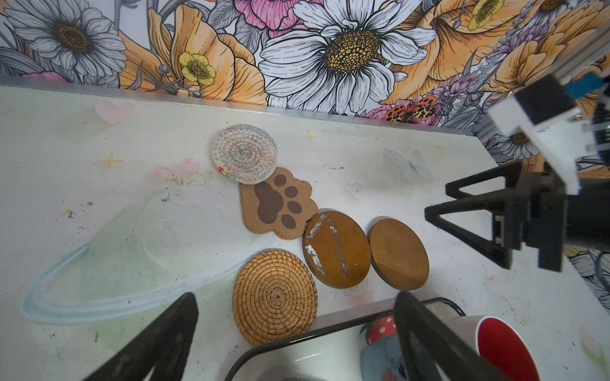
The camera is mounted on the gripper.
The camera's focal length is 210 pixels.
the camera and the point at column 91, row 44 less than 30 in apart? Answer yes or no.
Yes.
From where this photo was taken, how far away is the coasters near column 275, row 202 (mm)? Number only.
339
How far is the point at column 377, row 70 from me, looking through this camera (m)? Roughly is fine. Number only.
0.46
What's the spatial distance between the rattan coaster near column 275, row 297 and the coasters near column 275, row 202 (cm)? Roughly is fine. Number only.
13
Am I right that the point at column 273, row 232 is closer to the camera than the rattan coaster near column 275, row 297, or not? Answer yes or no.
No.
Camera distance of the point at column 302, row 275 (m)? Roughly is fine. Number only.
0.29
